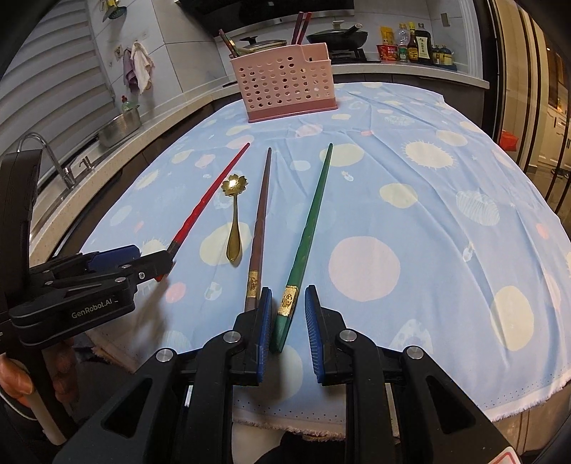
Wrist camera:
The spot at pixel (446, 265) — depth?
1. 64 mm 2. 117 mm 3. 35 mm
2. 117 mm
For this photo, is the spot at pixel (144, 166) or the spot at pixel (344, 218) closer to the camera?
1. the spot at pixel (344, 218) 2. the spot at pixel (144, 166)
1. the spot at pixel (344, 218)
Which has the lower depth value, the spot at pixel (221, 228) or the spot at pixel (229, 120)?
1. the spot at pixel (229, 120) 2. the spot at pixel (221, 228)
2. the spot at pixel (221, 228)
whats closer to the camera the spot at pixel (170, 87) or the spot at pixel (296, 91)
1. the spot at pixel (170, 87) 2. the spot at pixel (296, 91)
2. the spot at pixel (296, 91)
How far is it from the spot at pixel (296, 91) over to the spot at pixel (144, 166)?
1. 476 mm 2. 260 mm
1. 476 mm
